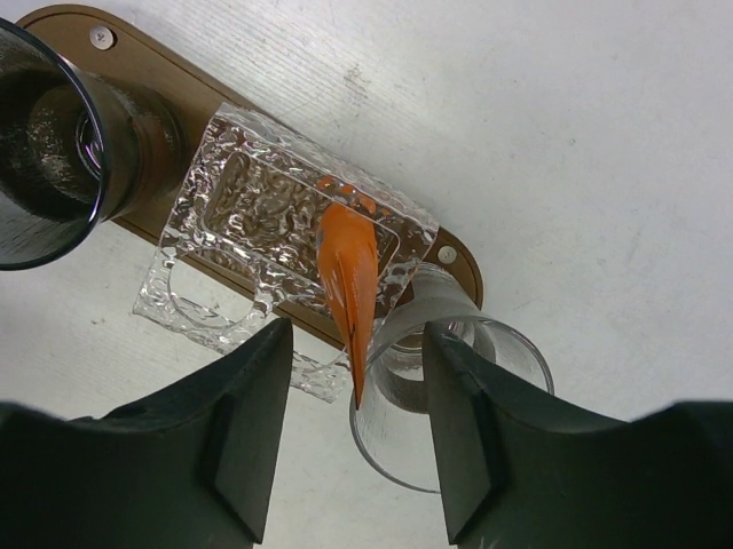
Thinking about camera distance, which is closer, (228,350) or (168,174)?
(228,350)

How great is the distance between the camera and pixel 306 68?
26.5 centimetres

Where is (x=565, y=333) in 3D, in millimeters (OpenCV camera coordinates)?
(146, 44, 325)

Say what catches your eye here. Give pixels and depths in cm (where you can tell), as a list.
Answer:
- dark-brown tray [172, 80]: 24.0 cm
- clear glass holder [275, 217]
- orange toothpaste [349, 286]: 12.6 cm

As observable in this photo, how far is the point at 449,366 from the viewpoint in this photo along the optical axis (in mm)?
102

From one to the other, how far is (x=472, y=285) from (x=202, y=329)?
0.163m

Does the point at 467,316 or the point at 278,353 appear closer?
the point at 278,353

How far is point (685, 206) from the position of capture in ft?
0.987

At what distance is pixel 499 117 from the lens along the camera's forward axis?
0.914ft

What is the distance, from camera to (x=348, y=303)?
0.410 feet

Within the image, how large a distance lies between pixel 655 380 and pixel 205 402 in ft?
1.203

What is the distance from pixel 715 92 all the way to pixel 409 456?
29.1cm

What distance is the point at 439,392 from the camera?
114 millimetres

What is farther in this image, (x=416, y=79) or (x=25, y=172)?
(x=416, y=79)

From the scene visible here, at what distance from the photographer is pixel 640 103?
0.280m

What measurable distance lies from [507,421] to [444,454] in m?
0.047

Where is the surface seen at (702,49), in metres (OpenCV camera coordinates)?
(0.206, -0.136, 0.272)

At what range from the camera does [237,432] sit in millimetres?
84
